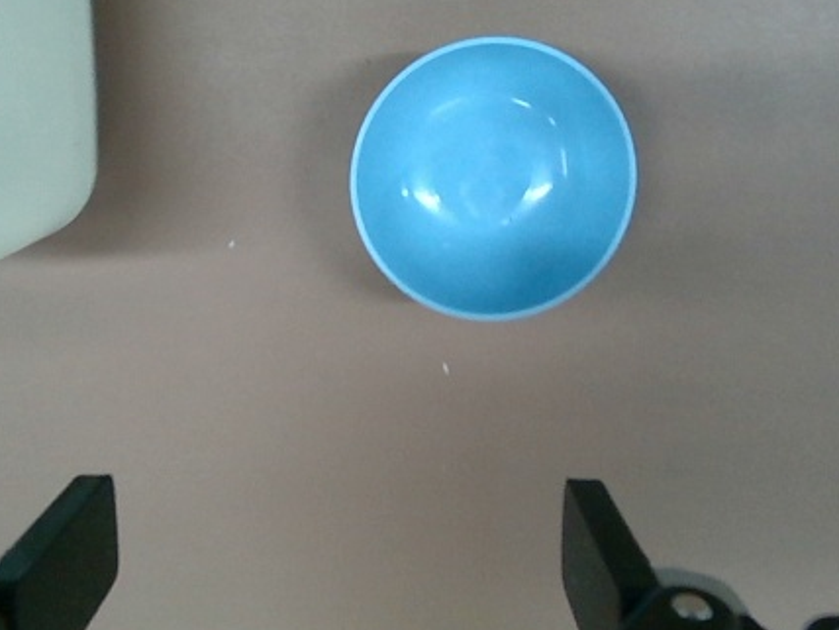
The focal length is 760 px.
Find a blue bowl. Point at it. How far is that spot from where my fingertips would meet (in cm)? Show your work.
Where the fingertips would meet: at (338, 523), depth ~ 16.4 cm
Blue bowl: at (494, 163), depth ~ 39.4 cm
Ahead = object depth - fingertip depth = 39.4 - 16.4 = 23.0 cm
Right of the fingertips ~ 6.6 cm
Down from the fingertips ~ -10.0 cm
Total distance = sqrt(ahead**2 + right**2 + down**2) = sqrt(23.0**2 + 6.6**2 + (-10.0)**2) = 25.9 cm
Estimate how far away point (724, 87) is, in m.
0.402
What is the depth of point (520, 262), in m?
0.392
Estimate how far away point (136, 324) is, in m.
0.428
